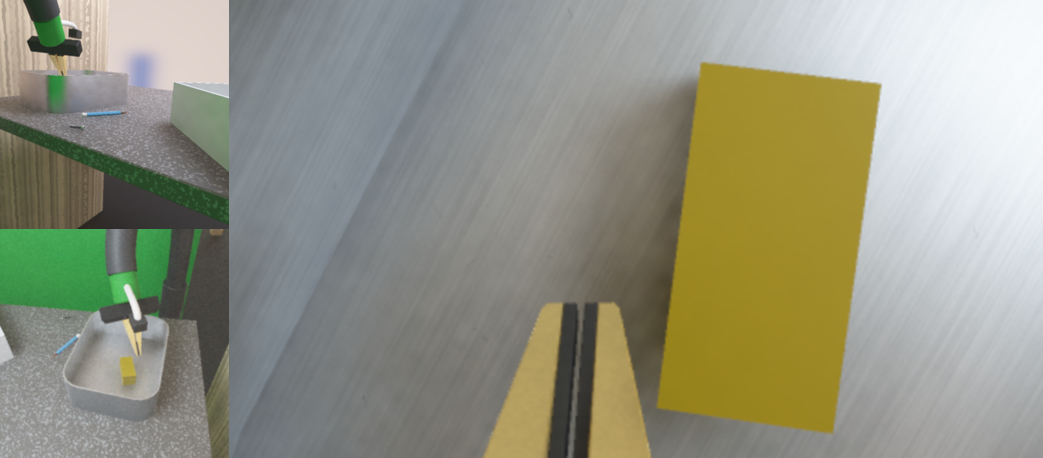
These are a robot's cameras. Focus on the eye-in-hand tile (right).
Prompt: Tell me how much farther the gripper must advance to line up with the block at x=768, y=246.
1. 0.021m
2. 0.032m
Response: 1

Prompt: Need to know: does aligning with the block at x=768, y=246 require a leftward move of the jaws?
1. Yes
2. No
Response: 2

